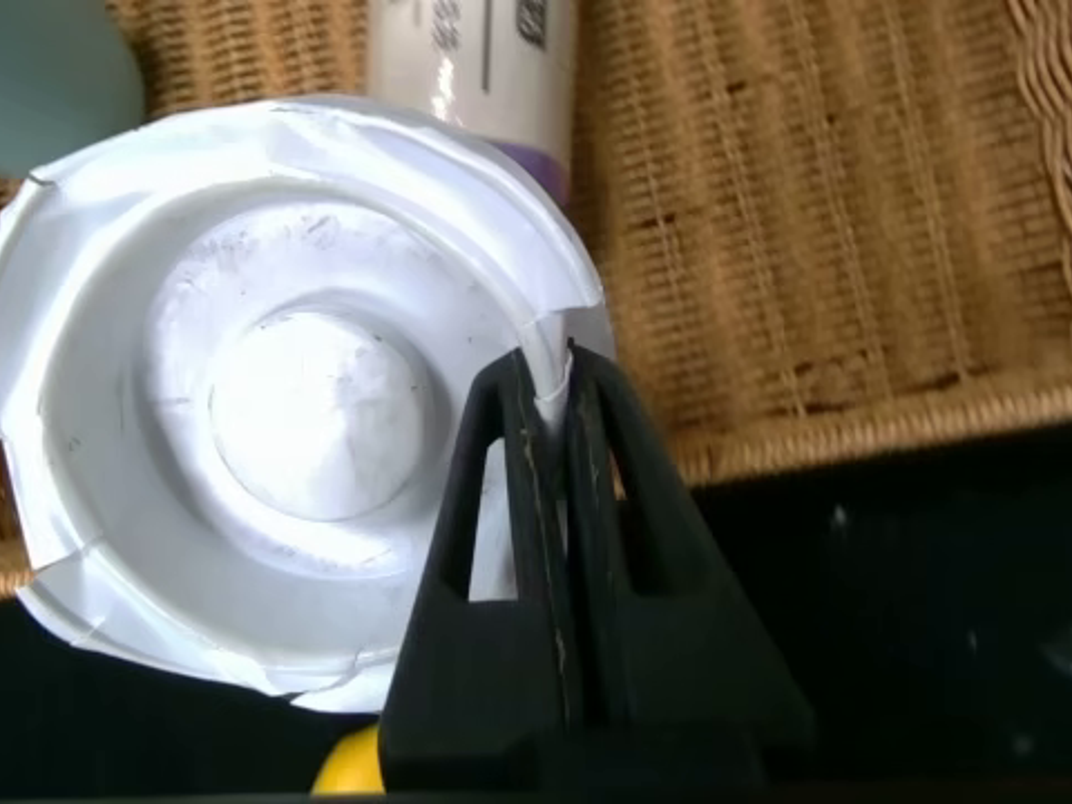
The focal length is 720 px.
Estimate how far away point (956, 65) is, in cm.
23.7
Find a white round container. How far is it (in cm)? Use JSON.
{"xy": [266, 269], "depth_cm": 12.0}
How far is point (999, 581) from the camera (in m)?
0.24
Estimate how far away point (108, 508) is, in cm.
12.6
